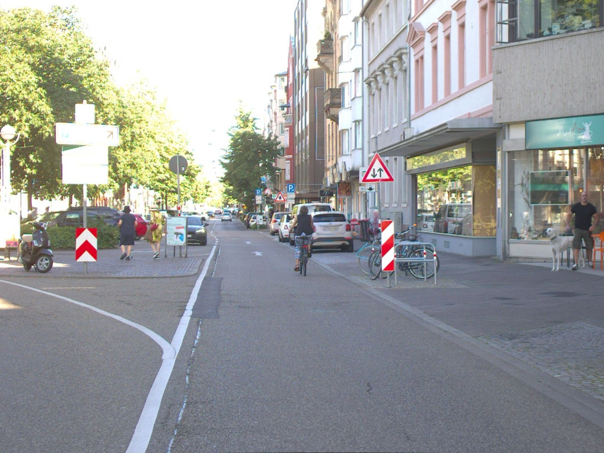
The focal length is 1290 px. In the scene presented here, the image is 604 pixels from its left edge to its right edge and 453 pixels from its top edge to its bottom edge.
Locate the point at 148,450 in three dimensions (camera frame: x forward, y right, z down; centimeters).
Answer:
(805, -95, 138)

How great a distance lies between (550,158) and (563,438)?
25.8 metres

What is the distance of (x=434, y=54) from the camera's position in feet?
160

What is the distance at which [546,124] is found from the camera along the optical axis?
32.2 m

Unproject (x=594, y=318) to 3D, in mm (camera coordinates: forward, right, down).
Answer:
(17467, 3966, 1229)

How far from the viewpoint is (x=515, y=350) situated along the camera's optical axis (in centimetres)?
1369

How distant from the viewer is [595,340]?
48.2 feet

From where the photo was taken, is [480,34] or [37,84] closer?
[480,34]

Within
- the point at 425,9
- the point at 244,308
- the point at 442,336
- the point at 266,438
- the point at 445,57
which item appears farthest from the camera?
the point at 425,9

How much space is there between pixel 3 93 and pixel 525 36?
24.1m

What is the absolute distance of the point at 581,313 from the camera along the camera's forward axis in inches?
706

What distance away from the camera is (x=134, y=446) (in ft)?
26.7

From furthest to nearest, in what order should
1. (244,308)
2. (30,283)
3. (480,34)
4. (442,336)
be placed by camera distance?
(480,34), (30,283), (244,308), (442,336)

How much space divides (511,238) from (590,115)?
5.19 m

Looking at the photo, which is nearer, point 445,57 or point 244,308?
point 244,308

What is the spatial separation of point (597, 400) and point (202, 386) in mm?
3237

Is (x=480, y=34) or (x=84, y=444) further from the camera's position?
(x=480, y=34)

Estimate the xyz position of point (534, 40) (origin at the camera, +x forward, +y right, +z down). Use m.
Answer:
(32.65, 5.90, -4.67)

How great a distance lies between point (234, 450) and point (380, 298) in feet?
45.4

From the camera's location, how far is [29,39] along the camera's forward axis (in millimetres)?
52793

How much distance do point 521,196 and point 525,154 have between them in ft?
3.65

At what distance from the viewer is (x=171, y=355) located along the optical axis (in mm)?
13226

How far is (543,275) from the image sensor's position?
1047 inches
